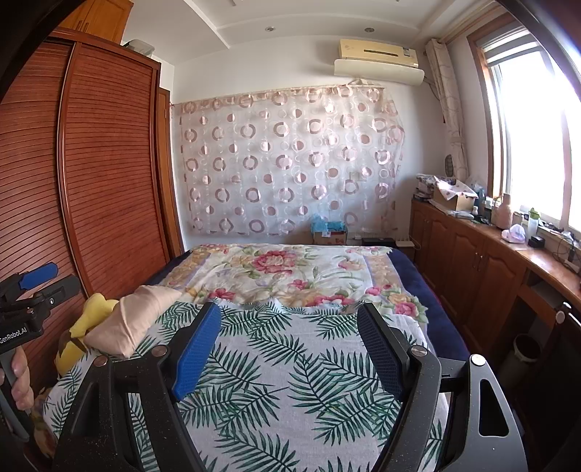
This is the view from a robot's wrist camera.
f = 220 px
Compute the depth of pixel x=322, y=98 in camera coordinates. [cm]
171.6 cm
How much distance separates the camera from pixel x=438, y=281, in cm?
146.7 cm
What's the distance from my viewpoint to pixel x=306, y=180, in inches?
79.3 in
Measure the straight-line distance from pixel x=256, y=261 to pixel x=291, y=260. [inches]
8.3 in
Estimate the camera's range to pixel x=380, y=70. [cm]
142.6 cm
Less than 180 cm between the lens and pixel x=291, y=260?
yep
